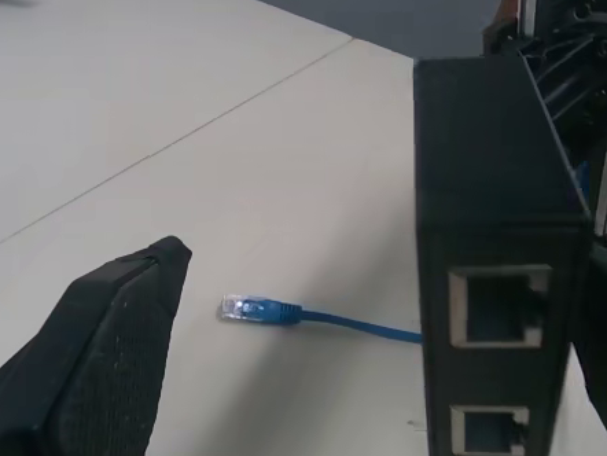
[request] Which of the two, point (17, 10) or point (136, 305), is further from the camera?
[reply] point (17, 10)
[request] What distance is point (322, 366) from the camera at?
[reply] 25.9 cm
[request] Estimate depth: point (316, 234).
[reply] 33.5 cm
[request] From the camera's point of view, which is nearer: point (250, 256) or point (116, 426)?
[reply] point (116, 426)
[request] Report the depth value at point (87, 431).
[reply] 6.3 cm
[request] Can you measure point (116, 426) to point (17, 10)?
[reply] 54.6 cm
